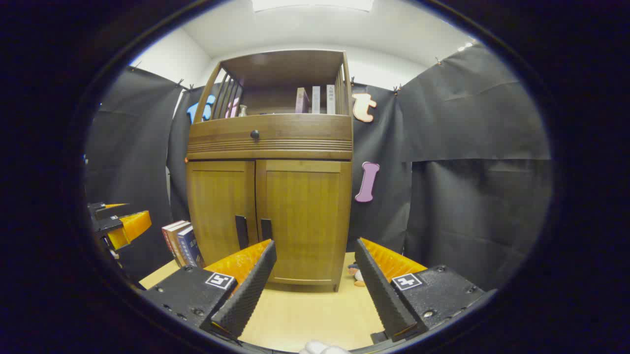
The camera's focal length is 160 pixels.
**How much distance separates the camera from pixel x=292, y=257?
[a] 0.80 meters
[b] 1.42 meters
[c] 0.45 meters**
c

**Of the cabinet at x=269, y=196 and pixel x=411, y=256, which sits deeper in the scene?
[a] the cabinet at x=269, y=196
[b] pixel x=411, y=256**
b

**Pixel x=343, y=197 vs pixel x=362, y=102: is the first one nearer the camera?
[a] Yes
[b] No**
a

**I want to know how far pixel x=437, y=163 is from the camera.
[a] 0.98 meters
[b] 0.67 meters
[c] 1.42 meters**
b

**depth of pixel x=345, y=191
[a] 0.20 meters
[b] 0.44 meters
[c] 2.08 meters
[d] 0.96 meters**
b

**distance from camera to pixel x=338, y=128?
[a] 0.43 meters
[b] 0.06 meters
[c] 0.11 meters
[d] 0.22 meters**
a

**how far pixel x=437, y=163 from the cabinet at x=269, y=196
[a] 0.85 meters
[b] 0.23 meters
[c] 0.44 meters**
a

